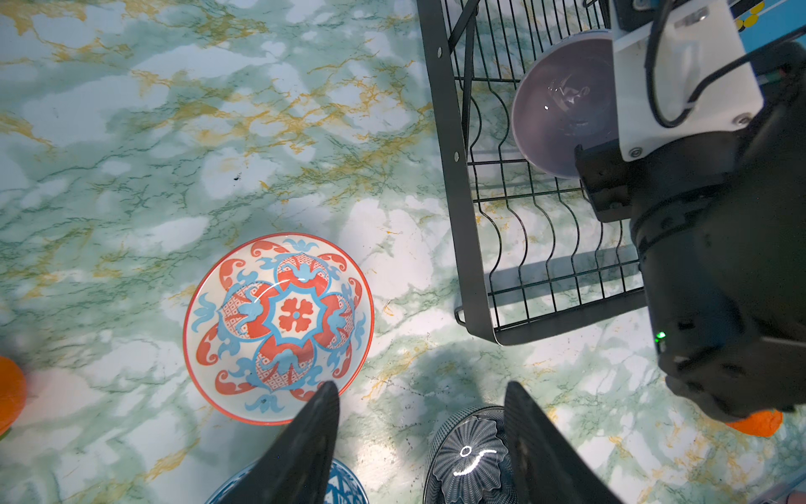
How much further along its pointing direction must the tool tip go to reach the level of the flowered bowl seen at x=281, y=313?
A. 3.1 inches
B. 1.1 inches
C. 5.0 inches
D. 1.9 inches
C. 5.0 inches
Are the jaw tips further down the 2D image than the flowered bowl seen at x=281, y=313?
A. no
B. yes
B. yes
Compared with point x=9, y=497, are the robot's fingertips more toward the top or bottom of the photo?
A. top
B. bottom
A. top
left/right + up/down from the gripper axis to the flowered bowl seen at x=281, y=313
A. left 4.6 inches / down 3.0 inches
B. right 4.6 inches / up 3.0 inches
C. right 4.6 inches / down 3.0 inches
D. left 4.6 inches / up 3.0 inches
A. left 4.6 inches / down 3.0 inches
